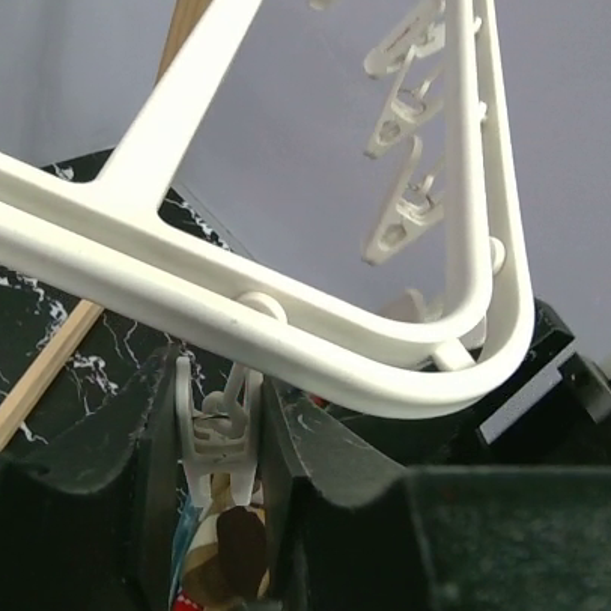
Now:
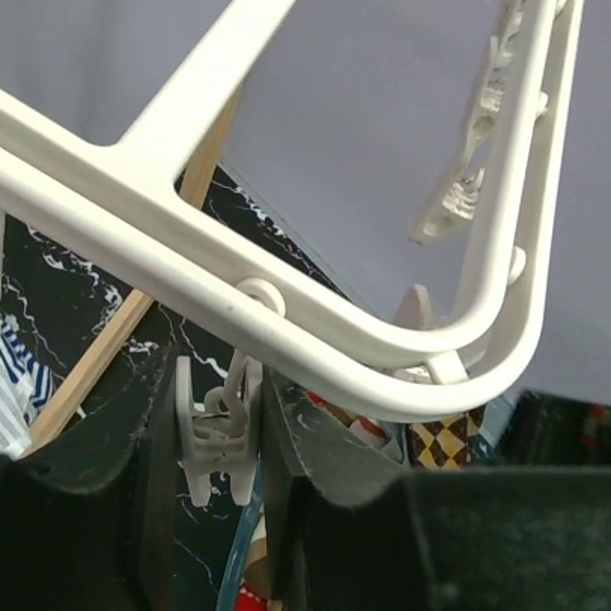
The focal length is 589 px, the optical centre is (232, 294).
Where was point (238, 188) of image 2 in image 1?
[185, 203]
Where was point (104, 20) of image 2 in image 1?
[47, 40]
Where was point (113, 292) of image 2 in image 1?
[58, 308]
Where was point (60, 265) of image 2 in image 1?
[6, 281]
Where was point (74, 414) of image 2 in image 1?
[18, 430]
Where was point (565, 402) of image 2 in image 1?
moved
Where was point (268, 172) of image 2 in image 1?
[215, 186]
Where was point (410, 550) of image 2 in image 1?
on the gripper
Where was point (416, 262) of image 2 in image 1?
[354, 275]
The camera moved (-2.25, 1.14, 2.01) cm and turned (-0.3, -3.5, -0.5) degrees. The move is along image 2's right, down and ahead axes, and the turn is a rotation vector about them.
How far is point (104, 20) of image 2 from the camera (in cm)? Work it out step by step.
Same point in image 1: (47, 40)
Lens distortion: small
Corrected for the turn = (47, 40) rotated by (0.3, 3.5, 0.5) degrees = (88, 39)
Parallax in y = 39 - 20 = 19 px
Pixels from centre = 39 - 294 = -255 px
Depth = (focal length × move down - pixels from centre × move ahead) / parallax = (589 × 1.14 - (-255) × 2.01) / 19 = (671.46 - (-512.55)) / 19 = 1184.01 / 19 = 62.3 cm
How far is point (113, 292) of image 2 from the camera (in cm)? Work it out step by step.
Same point in image 1: (58, 308)
Lens distortion: small
Corrected for the turn = (58, 308) rotated by (0.3, 3.5, 0.5) degrees = (96, 303)
Parallax in x = 96 - 113 = -17 px
Pixels from centre = 96 - 232 = -136 px
Depth = (focal length × move right - pixels from centre × move ahead) / parallax = (589 × (-2.25) - (-136) × 2.01) / (-17) = (-1325.25 - (-273.36)) / (-17) = -1051.89 / (-17) = 61.9 cm
